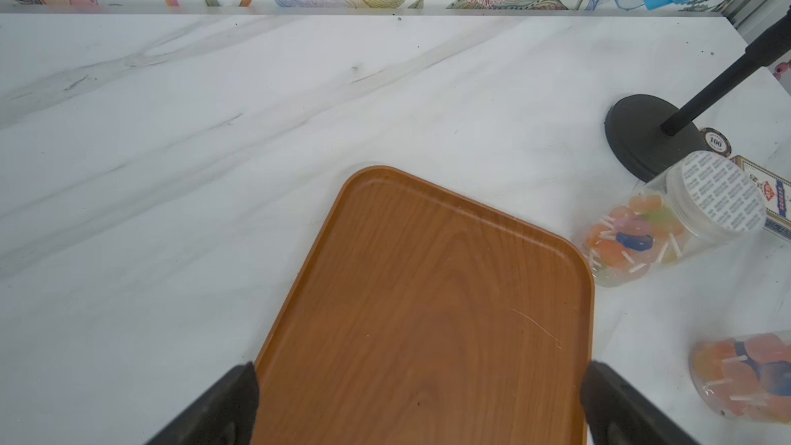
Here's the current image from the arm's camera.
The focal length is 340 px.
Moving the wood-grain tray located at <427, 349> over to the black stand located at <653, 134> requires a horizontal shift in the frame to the right.
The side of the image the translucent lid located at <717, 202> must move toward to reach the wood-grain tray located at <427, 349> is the left.
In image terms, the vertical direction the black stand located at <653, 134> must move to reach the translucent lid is down.
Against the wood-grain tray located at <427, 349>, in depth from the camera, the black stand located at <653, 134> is farther.
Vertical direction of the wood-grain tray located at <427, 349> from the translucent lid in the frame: down
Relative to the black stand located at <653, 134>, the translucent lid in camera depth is closer.
